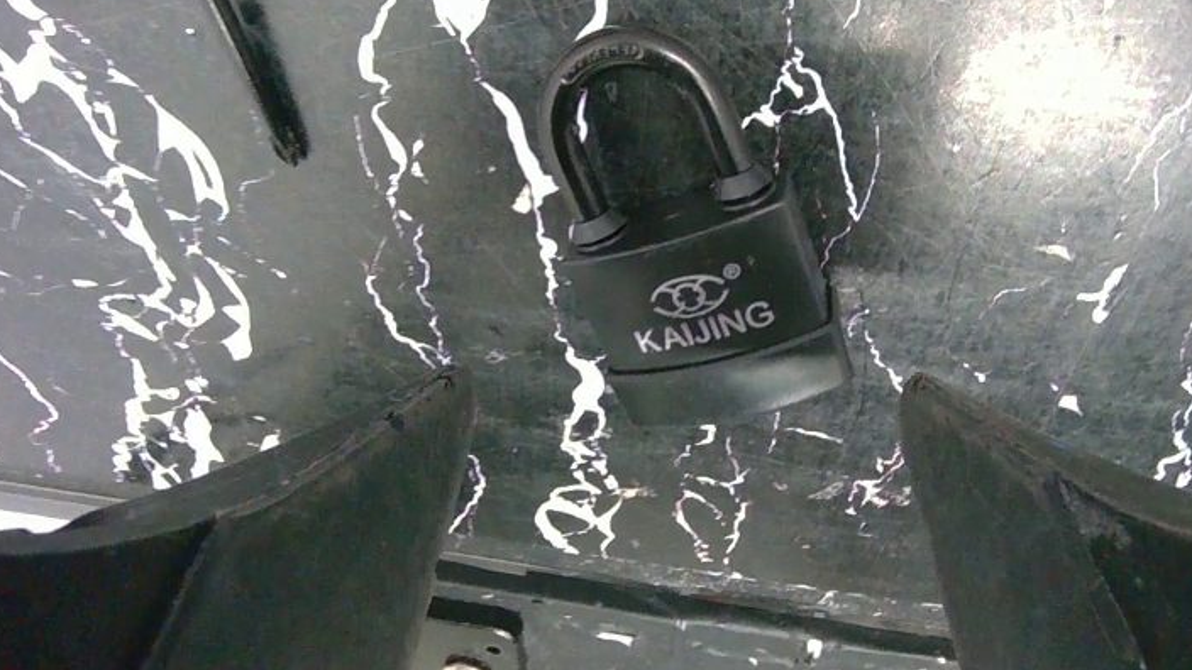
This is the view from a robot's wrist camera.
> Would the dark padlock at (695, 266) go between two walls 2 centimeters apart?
nope
